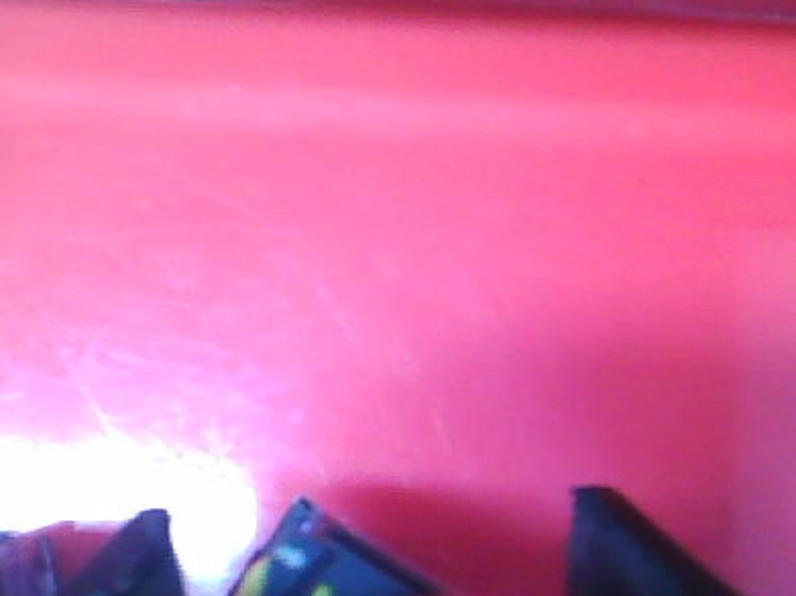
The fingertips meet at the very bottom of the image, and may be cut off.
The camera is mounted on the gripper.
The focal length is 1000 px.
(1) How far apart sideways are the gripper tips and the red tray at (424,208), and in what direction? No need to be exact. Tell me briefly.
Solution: About 7 millimetres to the right, I think.
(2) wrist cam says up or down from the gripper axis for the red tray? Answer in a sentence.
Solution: It's up.
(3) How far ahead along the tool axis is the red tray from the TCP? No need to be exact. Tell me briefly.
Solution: Roughly 78 millimetres ahead of the tips.
